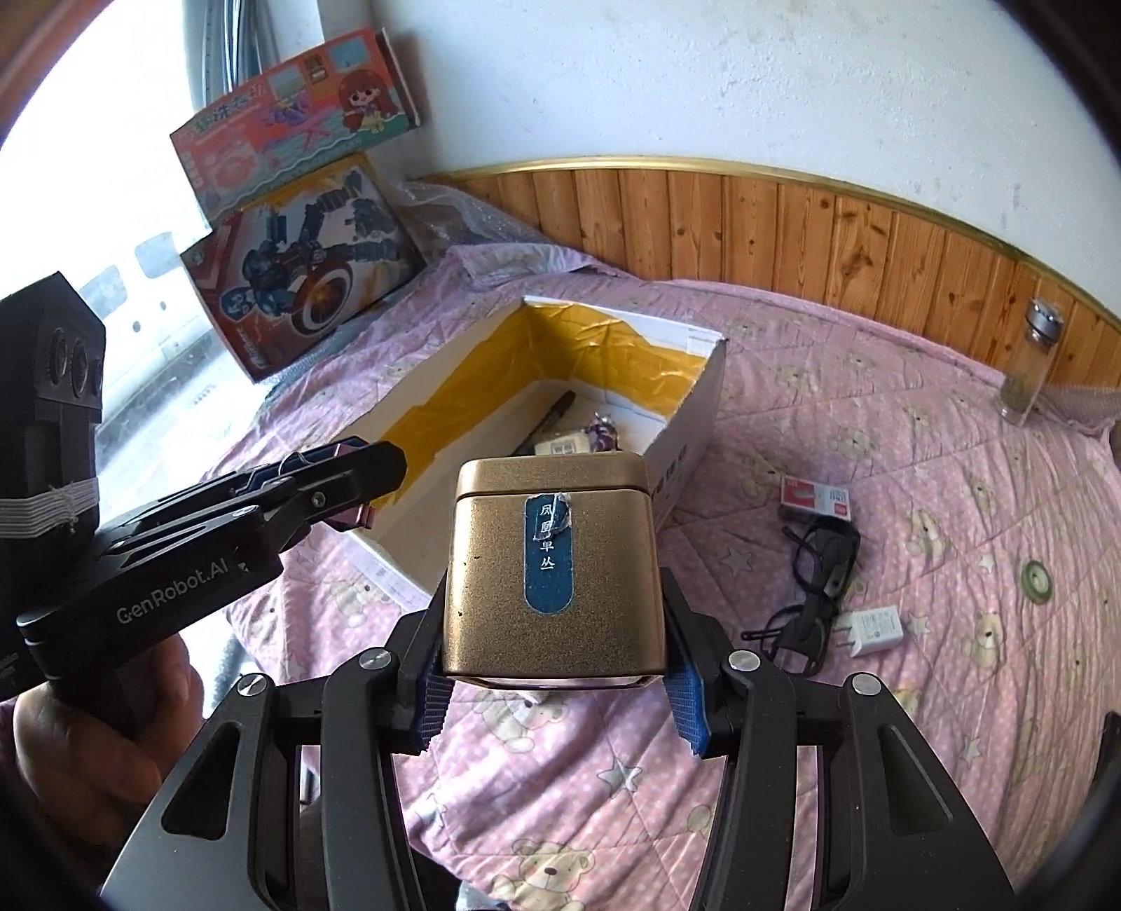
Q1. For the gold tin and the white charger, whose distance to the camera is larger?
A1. The more distant is the white charger.

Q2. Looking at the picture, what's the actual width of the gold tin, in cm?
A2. About 4.4 cm across.

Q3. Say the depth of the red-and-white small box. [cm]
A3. 32.8 cm or so.

